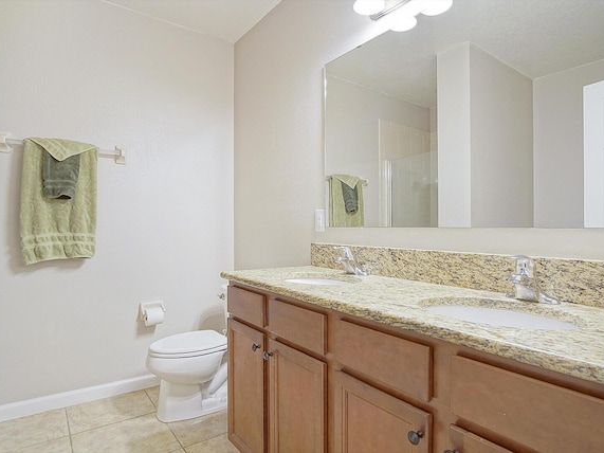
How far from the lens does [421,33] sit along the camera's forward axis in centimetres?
159

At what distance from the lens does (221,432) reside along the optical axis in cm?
196

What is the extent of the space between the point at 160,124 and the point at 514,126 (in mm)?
2229

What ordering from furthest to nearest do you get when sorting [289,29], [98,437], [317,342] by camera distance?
[289,29], [98,437], [317,342]

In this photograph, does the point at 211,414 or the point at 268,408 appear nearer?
the point at 268,408

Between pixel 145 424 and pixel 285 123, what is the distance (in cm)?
194

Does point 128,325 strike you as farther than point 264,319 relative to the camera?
Yes

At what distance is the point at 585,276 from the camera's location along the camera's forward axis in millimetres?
1034

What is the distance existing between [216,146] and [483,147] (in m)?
2.04

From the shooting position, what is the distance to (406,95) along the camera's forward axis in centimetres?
167

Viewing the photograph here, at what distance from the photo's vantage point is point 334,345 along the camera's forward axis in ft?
3.66

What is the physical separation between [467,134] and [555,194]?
0.40 m

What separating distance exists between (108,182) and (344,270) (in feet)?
5.43

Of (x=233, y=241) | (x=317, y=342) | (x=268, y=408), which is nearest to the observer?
(x=317, y=342)

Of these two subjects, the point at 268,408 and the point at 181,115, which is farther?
the point at 181,115

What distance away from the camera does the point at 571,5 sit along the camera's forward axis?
3.74 feet

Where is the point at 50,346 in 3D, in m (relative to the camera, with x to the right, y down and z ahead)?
(-1.51, 0.72, 2.22)

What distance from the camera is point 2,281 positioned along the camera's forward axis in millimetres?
2090

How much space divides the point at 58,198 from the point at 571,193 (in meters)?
2.51

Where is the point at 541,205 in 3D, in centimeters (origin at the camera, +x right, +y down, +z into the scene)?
(79, -7, 119)

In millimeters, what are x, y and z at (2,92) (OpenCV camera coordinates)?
(-1677, -751, 2084)

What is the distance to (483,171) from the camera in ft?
4.44

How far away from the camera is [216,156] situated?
2846 millimetres
